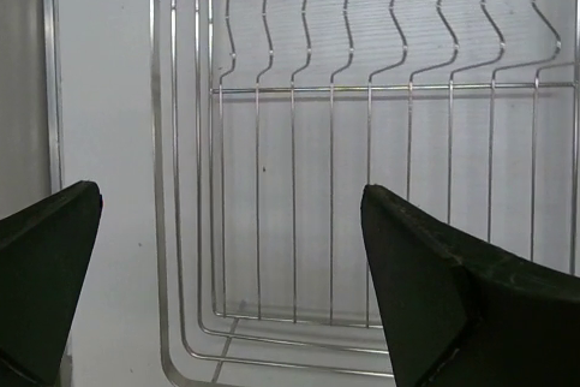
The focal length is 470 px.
I need to move sideways to line up with the dish rack seen at x=342, y=47, and the move is 8.6 centimetres right.
The gripper's remaining advance to be level with the dish rack seen at x=342, y=47 is 23.0 centimetres.
